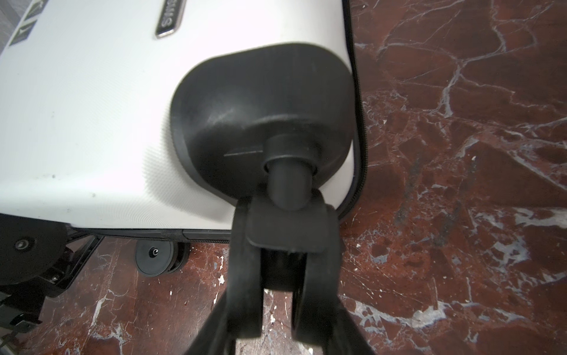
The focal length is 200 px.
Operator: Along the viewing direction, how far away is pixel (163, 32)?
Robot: The depth is 10.7 cm.
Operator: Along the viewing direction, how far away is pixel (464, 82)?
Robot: The depth is 25.6 cm.
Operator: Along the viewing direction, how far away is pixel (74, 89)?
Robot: The depth is 11.5 cm.
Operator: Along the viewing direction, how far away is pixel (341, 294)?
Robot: The depth is 22.7 cm.
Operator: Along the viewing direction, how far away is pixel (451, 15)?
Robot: The depth is 28.9 cm.
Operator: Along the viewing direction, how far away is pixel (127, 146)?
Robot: The depth is 9.2 cm.
